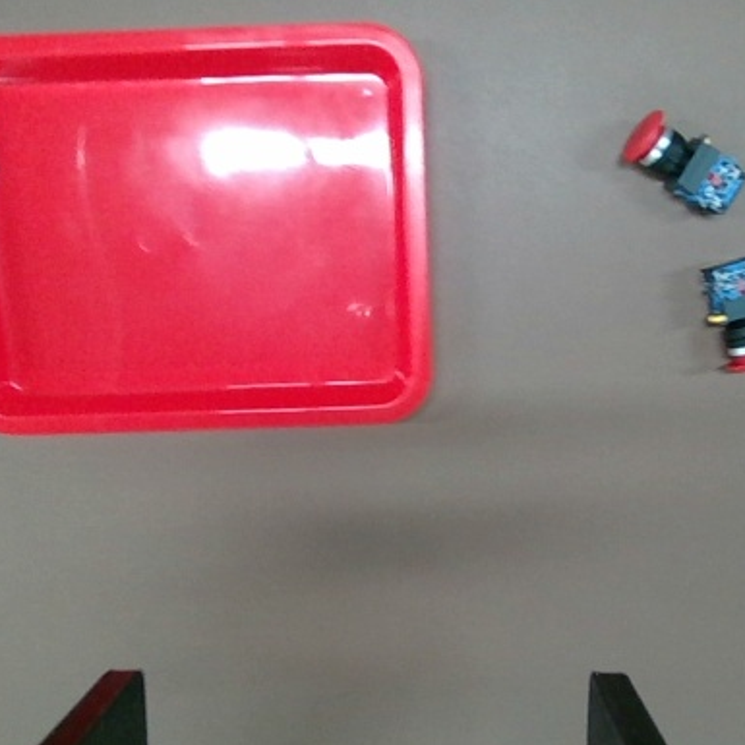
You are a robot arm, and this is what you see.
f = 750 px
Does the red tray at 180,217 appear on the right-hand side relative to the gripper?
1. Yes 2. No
2
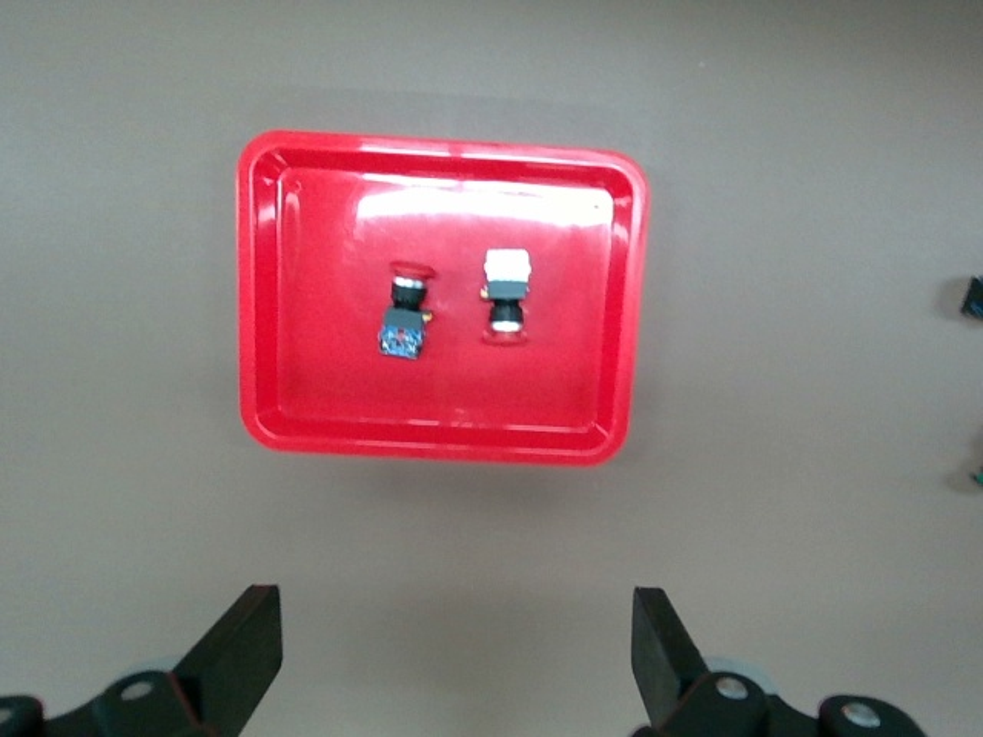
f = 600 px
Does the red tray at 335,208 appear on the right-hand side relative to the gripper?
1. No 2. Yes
1
